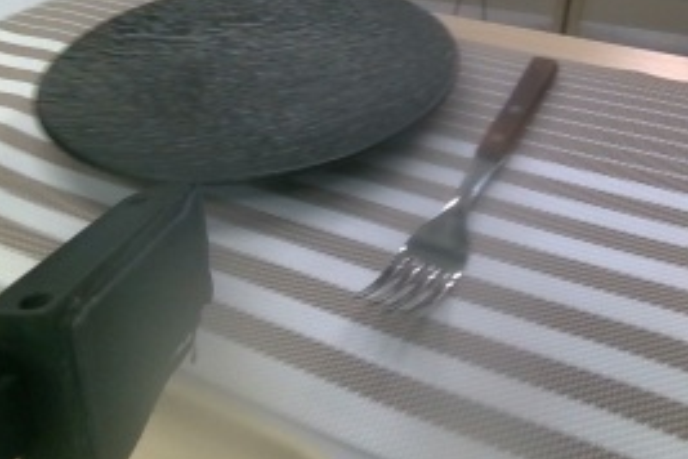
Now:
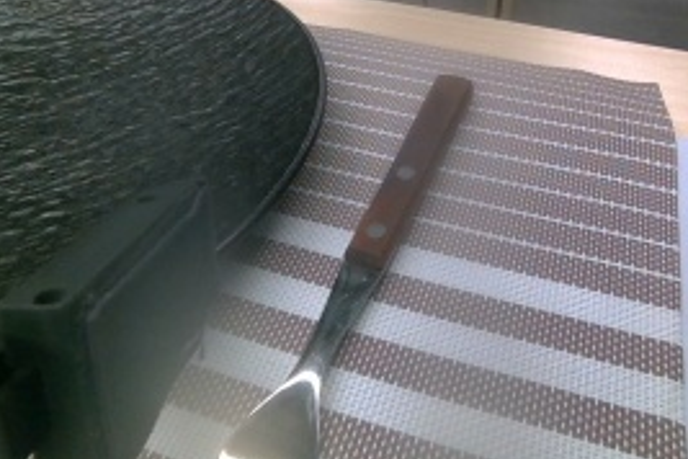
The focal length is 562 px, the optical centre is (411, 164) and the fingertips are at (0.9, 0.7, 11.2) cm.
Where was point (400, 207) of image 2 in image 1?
[511, 128]
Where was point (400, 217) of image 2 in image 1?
[512, 134]
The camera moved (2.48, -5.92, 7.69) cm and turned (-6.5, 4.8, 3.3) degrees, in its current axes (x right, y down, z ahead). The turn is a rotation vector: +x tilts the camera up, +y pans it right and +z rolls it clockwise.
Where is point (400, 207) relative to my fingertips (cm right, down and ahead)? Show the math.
Same point in image 1: (511, 128)
Lens distortion: small
Corrected for the turn = (511, 128) rotated by (6.5, -4.8, -3.3) degrees = (460, 60)
Disparity in y = 60 - 207 = -147 px
Pixels from centre = 60 - 164 = -104 px
Depth = (focal length * move down - pixels from centre * move ahead) / disparity = (562 * (-5.92) - (-104) * 7.69) / (-147) = (-3327.04 - (-799.76)) / (-147) = -2527.28 / (-147) = 17.2 cm
Right of the camera = (x - centre x) * depth / focal length = (400 - 411) * 17.2 / 562 = -0.3 cm
Down from the camera = (y - centre y) * depth / focal length = (207 - 164) * 17.2 / 562 = 1.3 cm
Offset = (right, down, depth) - fingertips = (-0.3, 1.3, 17.2) - (0.9, 0.7, 11.2) = (-1.2, 0.6, 6.0) cm
Between the fingers? no
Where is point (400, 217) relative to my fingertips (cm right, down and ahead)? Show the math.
Same point in image 1: (512, 134)
Lens distortion: small
Corrected for the turn = (512, 134) rotated by (6.5, -4.8, -3.3) degrees = (461, 66)
Disparity in y = 66 - 217 = -151 px
Pixels from centre = 66 - 164 = -98 px
Depth = (focal length * move down - pixels from centre * move ahead) / disparity = (562 * (-5.92) - (-98) * 7.69) / (-151) = (-3327.04 - (-753.62)) / (-151) = -2573.42 / (-151) = 17.0 cm
Right of the camera = (x - centre x) * depth / focal length = (400 - 411) * 17.0 / 562 = -0.3 cm
Down from the camera = (y - centre y) * depth / focal length = (217 - 164) * 17.0 / 562 = 1.6 cm
Offset = (right, down, depth) - fingertips = (-0.3, 1.6, 17.0) - (0.9, 0.7, 11.2) = (-1.2, 0.9, 5.8) cm
Between the fingers? no
